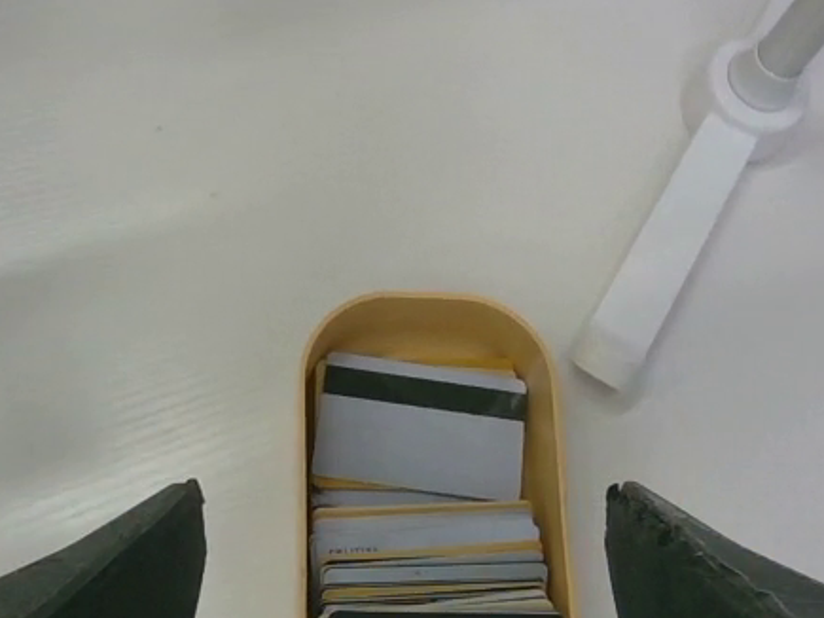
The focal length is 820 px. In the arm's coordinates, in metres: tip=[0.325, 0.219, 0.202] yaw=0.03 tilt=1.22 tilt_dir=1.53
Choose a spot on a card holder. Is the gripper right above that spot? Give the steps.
Card holder: pixel (412, 327)
Spot straight below the gripper: (331, 587)
Gap right in the image ≈ 0.032 m
Gap up in the image ≈ 0.108 m
Image right, in the arm's axes = (cos(yaw), sin(yaw)) = (cos(0.03), sin(0.03)) = (1.000, 0.030)
Image up, in the arm's axes = (-sin(yaw), cos(yaw)) = (-0.030, 1.000)
Move = gap right × image right + gap up × image up = 0.032 × (1.000, 0.030) + 0.108 × (-0.030, 1.000) = (0.029, 0.109) m
New position = tip + move = (0.325, 0.219) + (0.029, 0.109) = (0.354, 0.328) m
Length of the move = √(0.029² + 0.109²) = 0.113 m
Lined up (within 0.02 m)? 0.113 ≥ 0.02, so no
